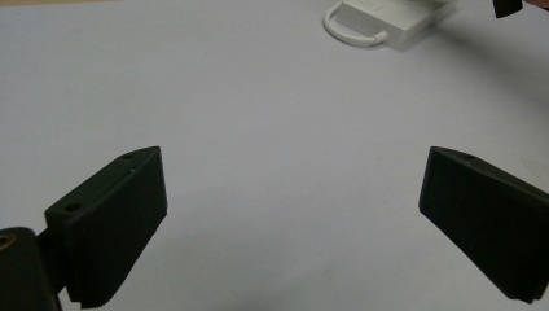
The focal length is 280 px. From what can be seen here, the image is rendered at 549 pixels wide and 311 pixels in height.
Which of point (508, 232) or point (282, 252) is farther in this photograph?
point (282, 252)

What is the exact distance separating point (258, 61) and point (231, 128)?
0.309 ft

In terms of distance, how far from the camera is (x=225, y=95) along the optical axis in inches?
9.07

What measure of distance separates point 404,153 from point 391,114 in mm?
44

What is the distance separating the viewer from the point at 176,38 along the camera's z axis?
275 millimetres

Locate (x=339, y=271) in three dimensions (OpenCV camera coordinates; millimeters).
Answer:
(35, 62, 151)

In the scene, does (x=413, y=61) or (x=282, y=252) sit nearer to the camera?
(x=282, y=252)

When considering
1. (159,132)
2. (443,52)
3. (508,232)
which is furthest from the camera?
(443,52)

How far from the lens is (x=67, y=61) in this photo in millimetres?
232

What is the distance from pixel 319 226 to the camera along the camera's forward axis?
16.6 centimetres

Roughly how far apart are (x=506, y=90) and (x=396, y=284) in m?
0.269

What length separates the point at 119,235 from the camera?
7.0cm

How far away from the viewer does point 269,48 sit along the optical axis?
285 mm

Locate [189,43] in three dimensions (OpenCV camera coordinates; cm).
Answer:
(-8.3, -10.9, 27.3)

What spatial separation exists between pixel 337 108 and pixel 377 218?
10.2 centimetres

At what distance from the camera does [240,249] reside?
15.1 cm

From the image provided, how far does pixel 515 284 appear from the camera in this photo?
2.68 inches

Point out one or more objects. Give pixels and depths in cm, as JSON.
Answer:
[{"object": "strip", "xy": [395, 22], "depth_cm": 30.9}]
